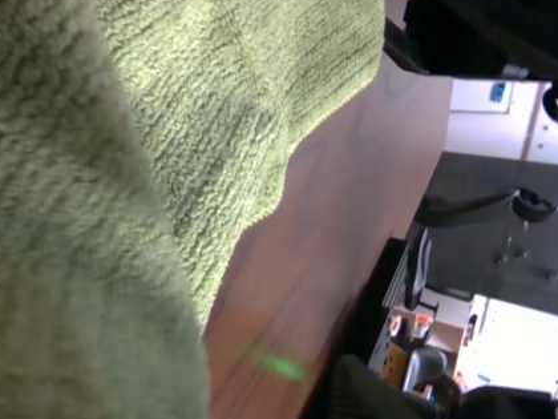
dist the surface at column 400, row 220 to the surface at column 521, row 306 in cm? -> 352.7
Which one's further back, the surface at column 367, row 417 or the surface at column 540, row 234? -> surface at column 540, row 234
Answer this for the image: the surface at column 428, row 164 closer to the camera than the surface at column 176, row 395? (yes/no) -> no
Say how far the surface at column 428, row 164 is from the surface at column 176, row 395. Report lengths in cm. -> 62.2
